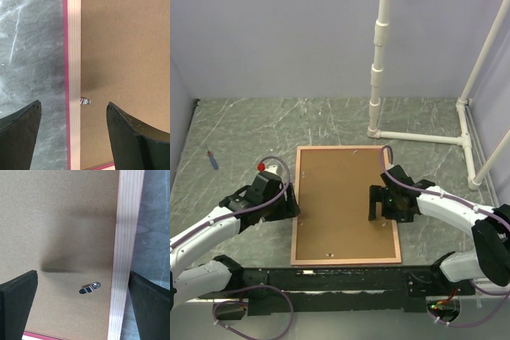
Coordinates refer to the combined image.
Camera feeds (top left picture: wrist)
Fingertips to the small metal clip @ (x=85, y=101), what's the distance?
7 centimetres.

